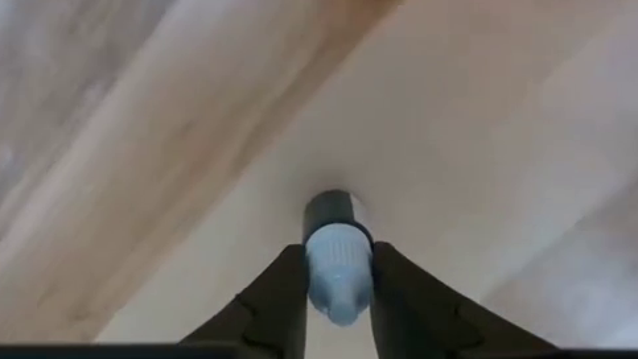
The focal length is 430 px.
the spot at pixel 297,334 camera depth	8.0 centimetres
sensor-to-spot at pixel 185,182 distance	13.2 centimetres
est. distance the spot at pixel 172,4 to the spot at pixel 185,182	5.1 centimetres
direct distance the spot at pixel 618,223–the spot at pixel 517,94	5.7 centimetres
